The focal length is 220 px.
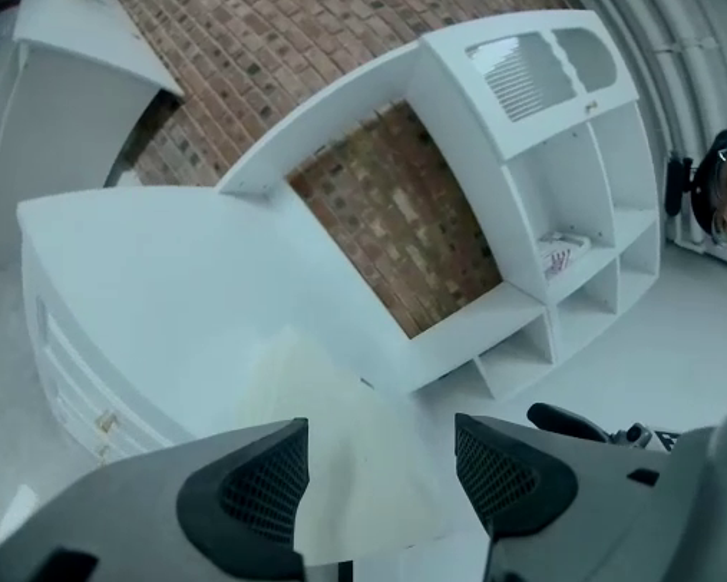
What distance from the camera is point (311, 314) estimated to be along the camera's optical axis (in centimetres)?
46.8

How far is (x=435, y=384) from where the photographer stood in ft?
2.772

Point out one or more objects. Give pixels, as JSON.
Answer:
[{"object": "board", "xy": [343, 447]}]

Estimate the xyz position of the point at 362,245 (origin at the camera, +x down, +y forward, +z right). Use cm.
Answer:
(-15.6, 74.6, -0.5)

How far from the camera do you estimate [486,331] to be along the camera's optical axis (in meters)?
0.578

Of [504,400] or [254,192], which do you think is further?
[504,400]

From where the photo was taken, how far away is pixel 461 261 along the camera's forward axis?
0.760 meters

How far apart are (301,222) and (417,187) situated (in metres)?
0.386

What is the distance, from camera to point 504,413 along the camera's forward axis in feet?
1.934

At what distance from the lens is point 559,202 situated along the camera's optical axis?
1.899 ft

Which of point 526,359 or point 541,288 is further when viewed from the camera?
point 526,359

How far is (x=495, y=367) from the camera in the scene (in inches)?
28.67

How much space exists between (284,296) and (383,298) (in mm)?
460

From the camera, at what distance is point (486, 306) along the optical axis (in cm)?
66.5

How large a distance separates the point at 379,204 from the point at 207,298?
0.589 meters

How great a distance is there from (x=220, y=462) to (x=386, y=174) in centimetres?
75.6

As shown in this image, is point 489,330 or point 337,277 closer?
point 489,330

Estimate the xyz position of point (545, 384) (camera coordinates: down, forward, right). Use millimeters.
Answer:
(371, 663, 741)
